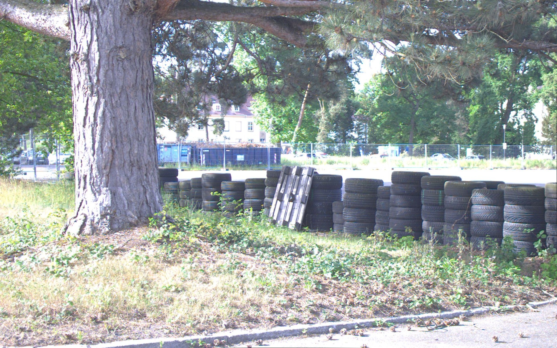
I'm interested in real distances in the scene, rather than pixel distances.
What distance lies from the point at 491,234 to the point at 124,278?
6.73 metres

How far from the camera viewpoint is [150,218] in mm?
10943

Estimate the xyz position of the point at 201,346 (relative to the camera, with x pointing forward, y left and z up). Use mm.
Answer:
(7401, 558, -1300)

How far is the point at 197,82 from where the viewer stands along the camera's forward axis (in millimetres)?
18130

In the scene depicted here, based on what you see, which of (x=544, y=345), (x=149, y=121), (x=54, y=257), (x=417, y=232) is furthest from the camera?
(x=417, y=232)

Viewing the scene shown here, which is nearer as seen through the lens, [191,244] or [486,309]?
[486,309]

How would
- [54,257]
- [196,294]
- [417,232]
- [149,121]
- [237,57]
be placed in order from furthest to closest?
[237,57]
[417,232]
[149,121]
[54,257]
[196,294]

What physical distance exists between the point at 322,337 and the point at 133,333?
1491 millimetres

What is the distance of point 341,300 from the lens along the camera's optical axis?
8730mm

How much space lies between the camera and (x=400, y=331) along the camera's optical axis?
8227 millimetres

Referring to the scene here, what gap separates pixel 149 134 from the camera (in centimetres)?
1101

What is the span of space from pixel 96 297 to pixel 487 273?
430 cm

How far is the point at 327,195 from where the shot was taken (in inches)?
703

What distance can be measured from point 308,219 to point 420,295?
8.75 meters

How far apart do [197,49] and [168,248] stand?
7.79 metres

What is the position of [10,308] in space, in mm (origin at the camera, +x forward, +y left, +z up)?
(7873, 2109, -1089)

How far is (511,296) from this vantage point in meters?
9.57

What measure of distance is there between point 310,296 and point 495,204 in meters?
6.00

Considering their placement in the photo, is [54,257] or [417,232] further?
[417,232]

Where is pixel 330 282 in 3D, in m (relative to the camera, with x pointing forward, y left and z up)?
(9.24, -0.50, -1.04)

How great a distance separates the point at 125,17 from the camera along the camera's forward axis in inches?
427

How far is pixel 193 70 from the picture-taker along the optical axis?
1766cm
